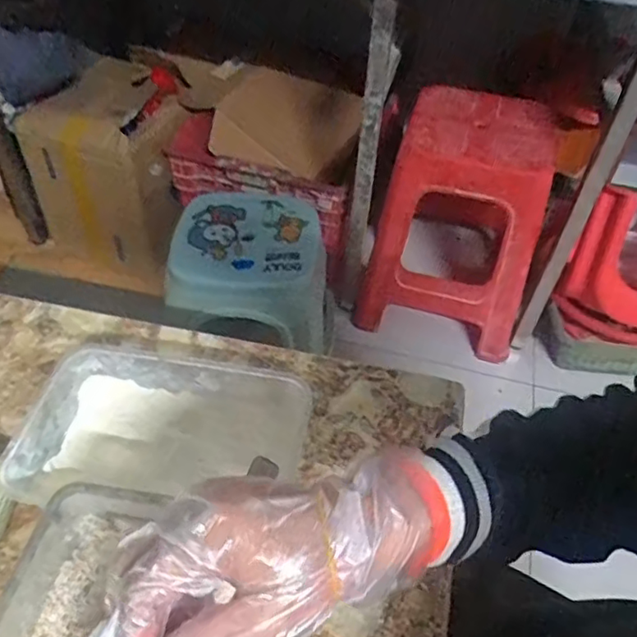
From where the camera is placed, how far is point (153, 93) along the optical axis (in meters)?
1.229

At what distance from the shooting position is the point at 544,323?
3.943 feet

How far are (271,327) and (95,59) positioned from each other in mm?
684

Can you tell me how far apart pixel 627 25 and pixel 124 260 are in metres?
1.035

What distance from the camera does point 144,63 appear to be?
120.1cm

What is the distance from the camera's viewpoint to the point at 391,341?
124.4 cm

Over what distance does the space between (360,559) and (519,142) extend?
3.052ft

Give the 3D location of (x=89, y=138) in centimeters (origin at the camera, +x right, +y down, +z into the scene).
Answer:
(-43.5, -34.3, 112.5)

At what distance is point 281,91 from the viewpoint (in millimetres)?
1257

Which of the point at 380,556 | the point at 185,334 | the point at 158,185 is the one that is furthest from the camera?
the point at 158,185

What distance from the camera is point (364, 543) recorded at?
260 mm

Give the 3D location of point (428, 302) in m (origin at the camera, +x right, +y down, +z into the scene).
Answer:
(0.220, -0.032, 1.188)

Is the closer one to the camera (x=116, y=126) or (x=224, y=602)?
(x=224, y=602)

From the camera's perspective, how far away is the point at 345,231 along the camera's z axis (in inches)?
45.74

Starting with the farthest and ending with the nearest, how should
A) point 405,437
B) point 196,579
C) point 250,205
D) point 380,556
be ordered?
point 250,205 → point 405,437 → point 380,556 → point 196,579

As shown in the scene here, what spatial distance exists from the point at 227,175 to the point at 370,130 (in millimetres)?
330

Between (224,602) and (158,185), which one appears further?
(158,185)

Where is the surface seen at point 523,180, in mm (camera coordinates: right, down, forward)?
(334, -225, 963)

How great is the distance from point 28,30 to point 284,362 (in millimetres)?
897

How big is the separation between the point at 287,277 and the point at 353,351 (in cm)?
36.9

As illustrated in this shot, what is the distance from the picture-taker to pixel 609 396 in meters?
0.364

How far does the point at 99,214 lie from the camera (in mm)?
1266
